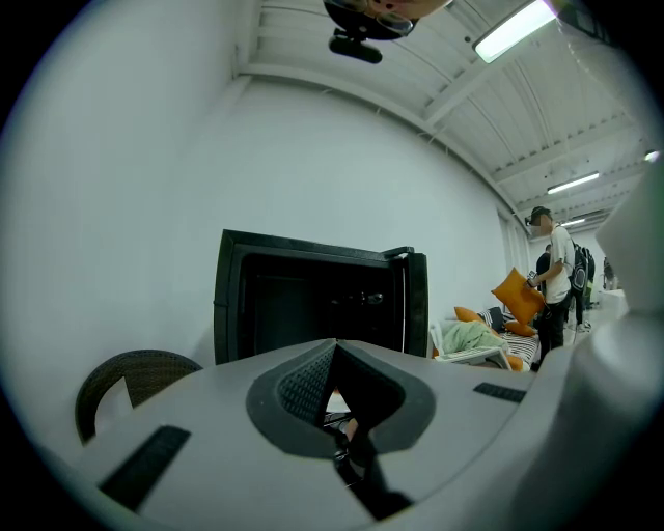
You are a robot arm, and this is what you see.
spatial distance point (294, 190) to the fridge at (310, 302) (millimetres):
650
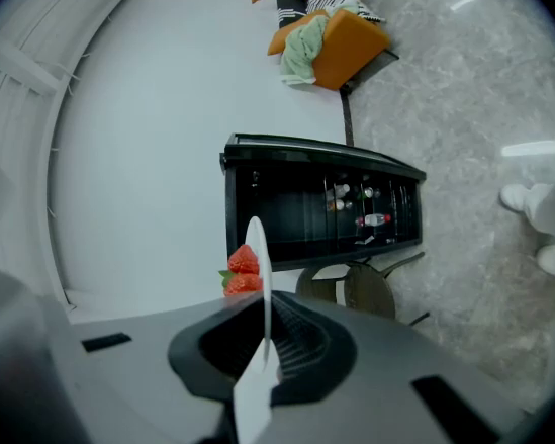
spatial distance point (201, 120) to the strawberries at (244, 269) (millimetres):
1125
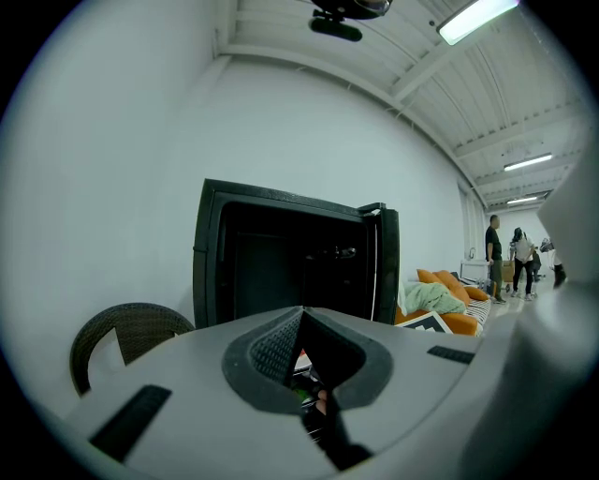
spatial distance the fridge at (281, 262) to point (240, 289) (millimetres):
184
